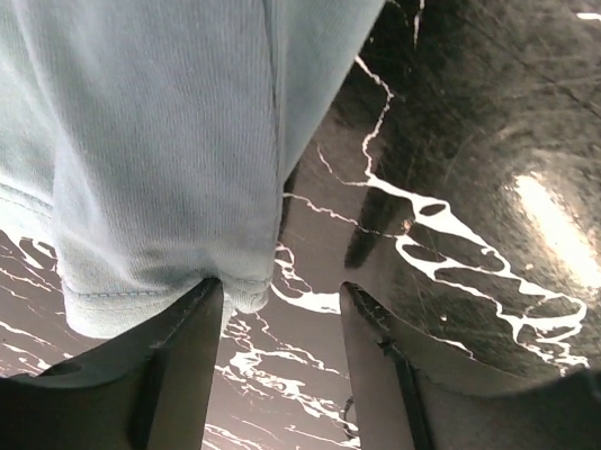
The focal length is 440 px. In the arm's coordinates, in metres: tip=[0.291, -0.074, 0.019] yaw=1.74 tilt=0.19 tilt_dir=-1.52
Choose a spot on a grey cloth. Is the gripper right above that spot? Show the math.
Grey cloth: pixel (125, 108)
Spot straight below the gripper: (287, 264)
Gap right in the image ≈ -0.034 m
Gap up in the image ≈ 0.071 m
Image right, in the arm's axes = (cos(yaw), sin(yaw)) = (cos(1.74), sin(1.74)) = (-0.168, 0.986)
Image up, in the arm's axes = (-sin(yaw), cos(yaw)) = (-0.986, -0.168)
Move = gap right × image right + gap up × image up = -0.034 × (-0.168, 0.986) + 0.071 × (-0.986, -0.168) = (-0.064, -0.045) m
Target = tip + move = (0.291, -0.074) + (-0.064, -0.045) = (0.227, -0.119) m
Length of the move = √((-0.064)² + (-0.045)²) = 0.078 m
Lined up (within 0.02 m)? 0.078 ≥ 0.02, so no
